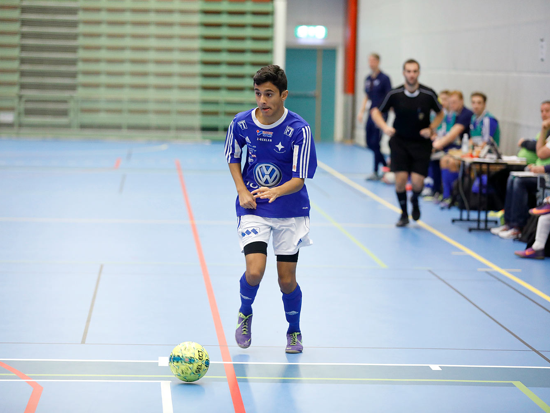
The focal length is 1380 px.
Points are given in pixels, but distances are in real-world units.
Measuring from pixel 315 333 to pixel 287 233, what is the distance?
1589 millimetres

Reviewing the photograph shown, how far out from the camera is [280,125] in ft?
28.2

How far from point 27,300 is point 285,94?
12.1 feet

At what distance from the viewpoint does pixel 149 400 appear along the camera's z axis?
7743 mm

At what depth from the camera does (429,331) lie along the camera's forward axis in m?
10.5

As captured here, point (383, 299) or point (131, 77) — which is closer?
point (383, 299)

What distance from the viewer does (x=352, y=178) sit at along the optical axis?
90.0ft

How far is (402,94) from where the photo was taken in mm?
18086

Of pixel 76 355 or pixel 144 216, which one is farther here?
pixel 144 216

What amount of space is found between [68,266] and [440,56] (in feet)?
53.8

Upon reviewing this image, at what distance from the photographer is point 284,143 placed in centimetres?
861

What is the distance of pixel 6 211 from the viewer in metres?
18.7

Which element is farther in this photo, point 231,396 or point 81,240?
point 81,240

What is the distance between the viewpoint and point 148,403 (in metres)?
7.67

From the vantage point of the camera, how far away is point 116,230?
660 inches

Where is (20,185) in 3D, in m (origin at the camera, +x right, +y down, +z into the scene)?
(-4.26, -0.35, 22.95)

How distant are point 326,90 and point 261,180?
34442 millimetres

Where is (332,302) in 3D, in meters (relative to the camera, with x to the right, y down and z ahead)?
(0.50, 0.82, 11.84)

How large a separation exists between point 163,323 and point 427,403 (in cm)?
300

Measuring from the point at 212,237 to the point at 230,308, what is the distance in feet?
17.1

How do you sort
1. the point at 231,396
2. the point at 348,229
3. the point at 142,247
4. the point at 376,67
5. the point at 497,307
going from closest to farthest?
the point at 231,396 < the point at 497,307 < the point at 142,247 < the point at 348,229 < the point at 376,67

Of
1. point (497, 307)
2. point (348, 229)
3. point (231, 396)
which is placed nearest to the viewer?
point (231, 396)

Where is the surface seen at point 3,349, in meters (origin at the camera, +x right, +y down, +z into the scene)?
(-1.80, 0.94, 9.11)
